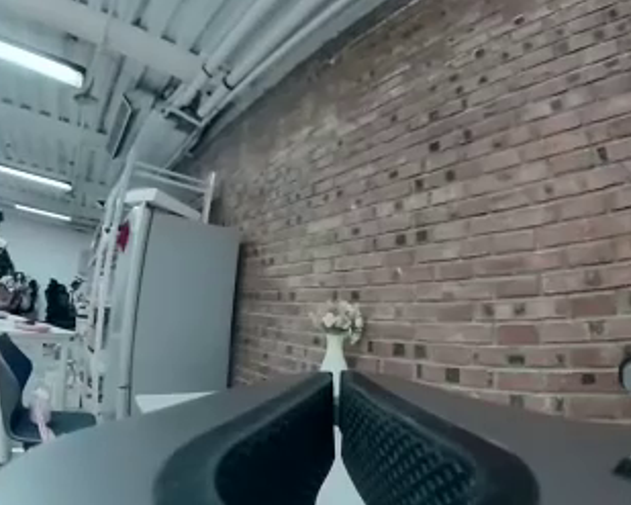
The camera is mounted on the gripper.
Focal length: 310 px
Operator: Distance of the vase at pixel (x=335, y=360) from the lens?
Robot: Roughly 1.03m.
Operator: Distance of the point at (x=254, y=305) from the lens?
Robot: Roughly 1.65m.
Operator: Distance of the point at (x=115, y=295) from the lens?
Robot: Roughly 1.47m.
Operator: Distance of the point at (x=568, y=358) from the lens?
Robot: Roughly 0.59m.
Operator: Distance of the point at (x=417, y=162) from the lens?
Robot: Roughly 1.02m.
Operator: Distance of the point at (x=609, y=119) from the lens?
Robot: Roughly 0.56m.
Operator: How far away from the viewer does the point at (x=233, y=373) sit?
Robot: Roughly 1.70m.
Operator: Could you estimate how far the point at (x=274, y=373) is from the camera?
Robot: Roughly 1.43m.
